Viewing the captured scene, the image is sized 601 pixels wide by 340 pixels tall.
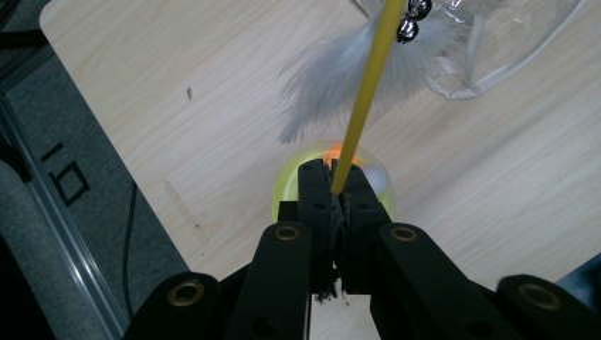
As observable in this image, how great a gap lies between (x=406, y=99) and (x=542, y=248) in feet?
0.646

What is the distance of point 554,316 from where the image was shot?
52 millimetres

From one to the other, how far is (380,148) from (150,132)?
0.865 ft

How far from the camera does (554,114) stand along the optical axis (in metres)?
0.304

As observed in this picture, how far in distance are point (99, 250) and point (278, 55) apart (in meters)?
1.057

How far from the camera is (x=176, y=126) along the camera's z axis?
0.357m

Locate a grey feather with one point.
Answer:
(333,78)

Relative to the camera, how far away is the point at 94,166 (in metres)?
1.076

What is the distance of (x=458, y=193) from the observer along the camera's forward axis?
311mm

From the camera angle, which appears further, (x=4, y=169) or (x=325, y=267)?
(x=4, y=169)

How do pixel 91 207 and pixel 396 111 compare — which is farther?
pixel 91 207

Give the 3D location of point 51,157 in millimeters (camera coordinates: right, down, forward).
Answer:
(-898, -45, 1100)

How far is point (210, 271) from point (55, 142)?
111.6 cm

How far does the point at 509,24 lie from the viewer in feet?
1.036

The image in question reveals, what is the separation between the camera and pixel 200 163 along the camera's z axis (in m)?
0.350

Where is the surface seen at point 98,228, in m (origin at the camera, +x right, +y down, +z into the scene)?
(-0.702, 0.203, 1.061)

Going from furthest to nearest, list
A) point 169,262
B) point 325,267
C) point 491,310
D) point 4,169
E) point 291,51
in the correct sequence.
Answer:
1. point 4,169
2. point 169,262
3. point 291,51
4. point 325,267
5. point 491,310

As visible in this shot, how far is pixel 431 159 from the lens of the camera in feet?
1.038
